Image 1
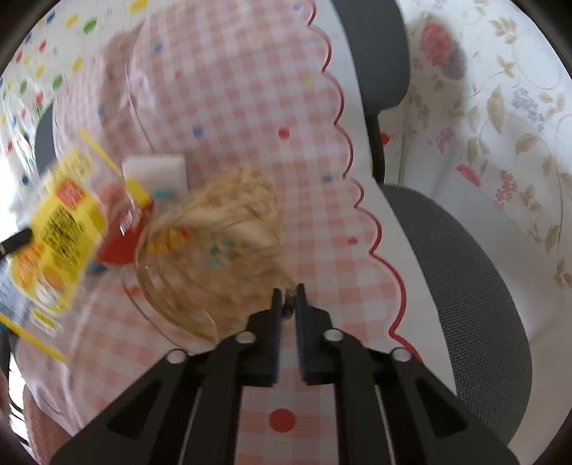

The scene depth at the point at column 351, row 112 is 9 in.
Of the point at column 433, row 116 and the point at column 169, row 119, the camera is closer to the point at column 169, row 119.
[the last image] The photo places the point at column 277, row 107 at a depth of 9 in.
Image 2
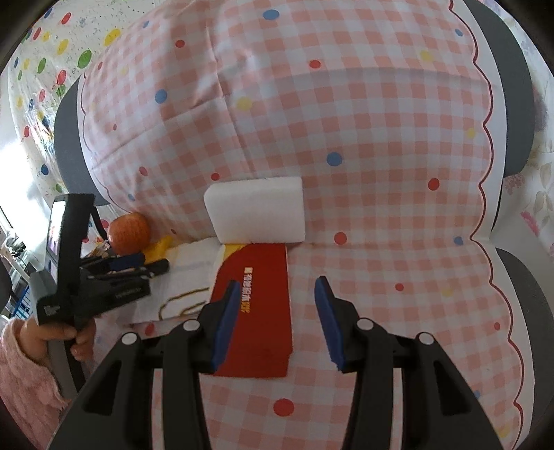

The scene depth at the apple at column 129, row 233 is 11 in.
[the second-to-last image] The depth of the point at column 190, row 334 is 5 in.
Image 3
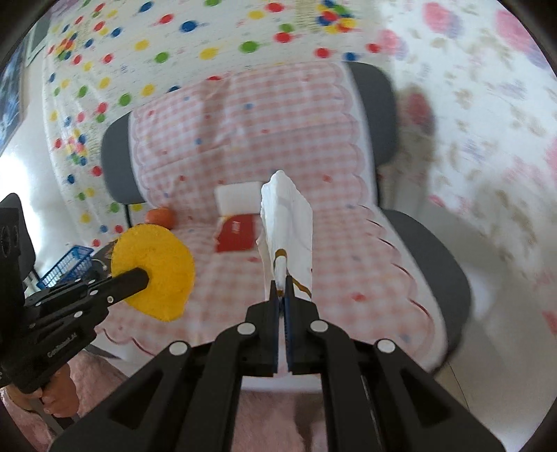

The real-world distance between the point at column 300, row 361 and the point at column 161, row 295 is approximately 5 in.
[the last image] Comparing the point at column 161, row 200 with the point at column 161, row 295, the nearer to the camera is the point at column 161, row 295.
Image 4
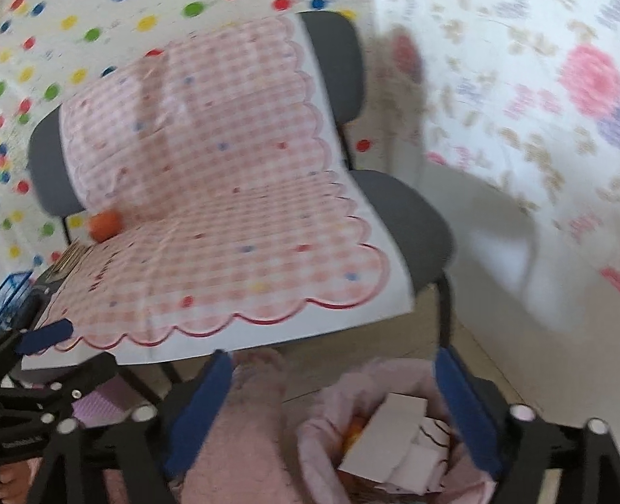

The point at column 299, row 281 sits 12 in from the camera.
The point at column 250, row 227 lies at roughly 17 in from the camera.
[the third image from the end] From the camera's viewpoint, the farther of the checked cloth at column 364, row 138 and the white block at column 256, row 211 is the white block.
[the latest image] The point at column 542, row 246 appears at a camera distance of 16 in.
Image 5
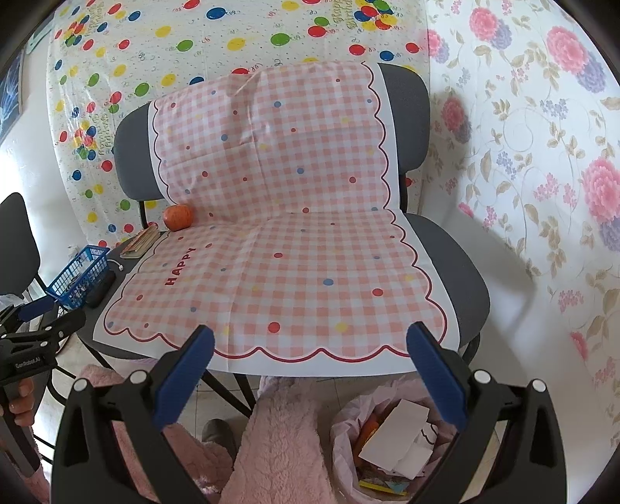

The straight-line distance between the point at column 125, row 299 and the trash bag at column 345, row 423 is 18 in.
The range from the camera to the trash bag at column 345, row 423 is 13 in.
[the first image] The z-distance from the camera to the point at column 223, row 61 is 8 in.
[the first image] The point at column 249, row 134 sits 10 in from the camera.
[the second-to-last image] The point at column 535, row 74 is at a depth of 12 in.
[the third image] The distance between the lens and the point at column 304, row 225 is 6 in.
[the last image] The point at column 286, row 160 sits 19 in from the camera.
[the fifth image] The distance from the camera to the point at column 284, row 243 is 17 in.
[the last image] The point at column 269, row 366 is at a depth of 11 in.
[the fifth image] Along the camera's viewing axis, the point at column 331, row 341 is 11 in out.
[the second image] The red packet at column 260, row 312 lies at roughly 7 in from the camera.
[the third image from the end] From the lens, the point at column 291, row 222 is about 5 in away.
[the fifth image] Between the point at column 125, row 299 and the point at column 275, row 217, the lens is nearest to the point at column 125, row 299.
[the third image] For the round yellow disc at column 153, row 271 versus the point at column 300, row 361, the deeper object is the round yellow disc at column 153, row 271.
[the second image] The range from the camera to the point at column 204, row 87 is 6 in.
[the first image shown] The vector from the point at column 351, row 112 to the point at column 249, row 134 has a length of 5 in.
